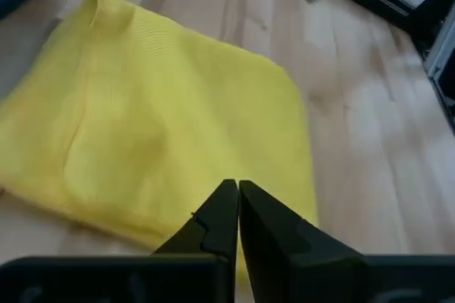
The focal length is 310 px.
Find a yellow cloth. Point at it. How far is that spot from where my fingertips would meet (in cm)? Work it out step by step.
Where the fingertips would meet: at (238, 192), depth: about 11.0 cm
Yellow cloth: at (148, 112), depth: about 19.2 cm
Forward = object depth - fingertip depth = 19.2 - 11.0 = 8.2 cm
Right of the fingertips: about -4.9 cm
Down from the fingertips: about -3.6 cm
Distance = sqrt(forward^2 + right^2 + down^2) = sqrt(8.2^2 + (-4.9)^2 + (-3.6)^2) = 10.2 cm
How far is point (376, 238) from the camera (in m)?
0.230
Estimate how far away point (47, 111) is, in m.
0.161
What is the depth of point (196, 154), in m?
0.194
